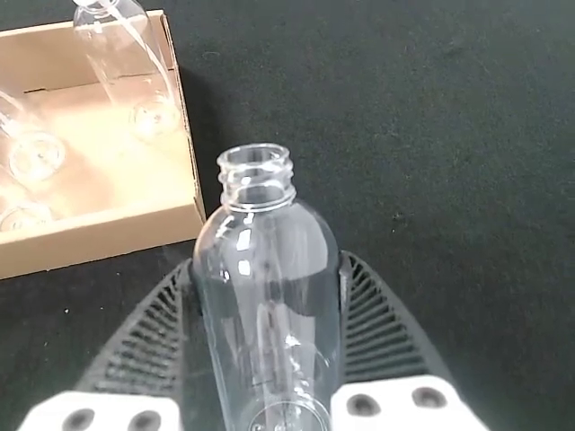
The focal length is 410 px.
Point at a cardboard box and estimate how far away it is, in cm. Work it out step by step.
Location: (124, 195)
Endpoints: (63, 23), (104, 257)
Apparent size = sqrt((104 - 63)^2 + (257 - 23)^2) = 238 px
Real size ≈ 16.5 cm
Distance = focal length * real size / apparent size = 410 * 16.5 / 238 = 28.4 cm
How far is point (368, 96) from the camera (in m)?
0.312
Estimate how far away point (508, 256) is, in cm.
25.9
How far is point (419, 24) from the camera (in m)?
0.342
